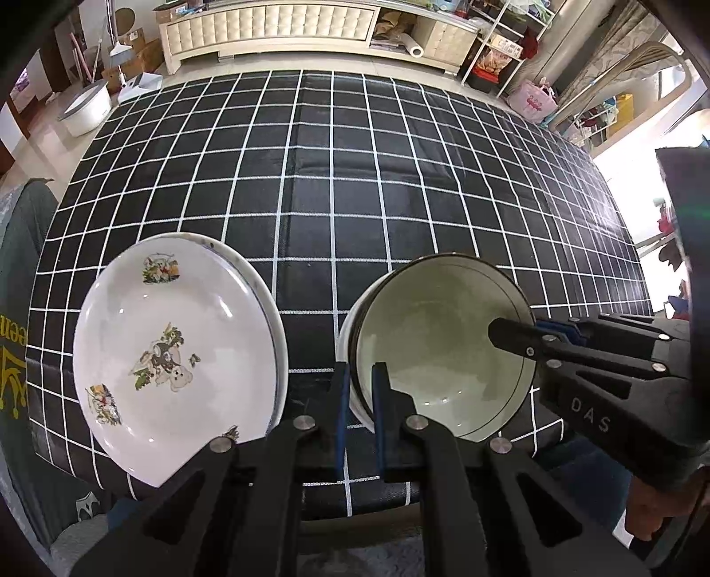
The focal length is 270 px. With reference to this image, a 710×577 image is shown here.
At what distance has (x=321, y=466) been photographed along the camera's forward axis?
64 mm

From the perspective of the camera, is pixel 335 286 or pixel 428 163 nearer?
pixel 335 286

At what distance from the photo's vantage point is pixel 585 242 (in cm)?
33.9

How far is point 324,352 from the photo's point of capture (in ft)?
0.692

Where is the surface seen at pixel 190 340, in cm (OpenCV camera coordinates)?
(-12.3, 3.1, 16.9)

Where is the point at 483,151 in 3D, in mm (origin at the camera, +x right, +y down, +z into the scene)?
(185, -219, 335)

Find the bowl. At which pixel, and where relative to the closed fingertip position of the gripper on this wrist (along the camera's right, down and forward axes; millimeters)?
(444, 360), offset (53, 4, 31)

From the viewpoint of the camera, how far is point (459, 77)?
1218 mm

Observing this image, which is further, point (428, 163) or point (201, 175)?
point (428, 163)

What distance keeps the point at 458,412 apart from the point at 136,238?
31.7cm

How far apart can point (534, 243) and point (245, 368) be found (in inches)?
13.99

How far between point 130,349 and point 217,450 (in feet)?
0.548

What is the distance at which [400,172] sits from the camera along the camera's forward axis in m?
0.283

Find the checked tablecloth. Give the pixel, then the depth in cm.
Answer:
(355, 178), 26.8 cm

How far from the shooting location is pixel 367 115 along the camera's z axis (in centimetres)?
30.7

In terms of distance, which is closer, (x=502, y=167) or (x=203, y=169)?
(x=203, y=169)

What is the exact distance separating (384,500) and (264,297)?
188 mm

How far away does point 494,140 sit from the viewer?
0.356 m

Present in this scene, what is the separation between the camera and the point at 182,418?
152 millimetres
